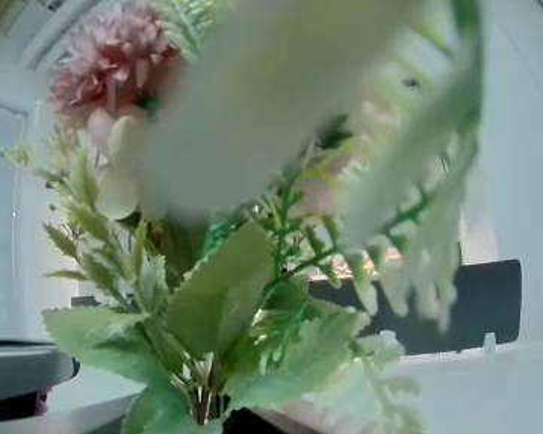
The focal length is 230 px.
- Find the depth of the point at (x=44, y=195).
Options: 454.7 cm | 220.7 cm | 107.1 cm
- 107.1 cm
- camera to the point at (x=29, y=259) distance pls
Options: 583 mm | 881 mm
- 881 mm
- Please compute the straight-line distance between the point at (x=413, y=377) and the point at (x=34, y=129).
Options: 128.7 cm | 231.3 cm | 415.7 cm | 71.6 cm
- 231.3 cm
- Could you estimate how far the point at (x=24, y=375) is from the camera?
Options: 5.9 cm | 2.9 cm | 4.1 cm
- 5.9 cm
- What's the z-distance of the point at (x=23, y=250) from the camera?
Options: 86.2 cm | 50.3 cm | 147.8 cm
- 86.2 cm
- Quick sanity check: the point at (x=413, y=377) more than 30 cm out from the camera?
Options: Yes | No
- Yes
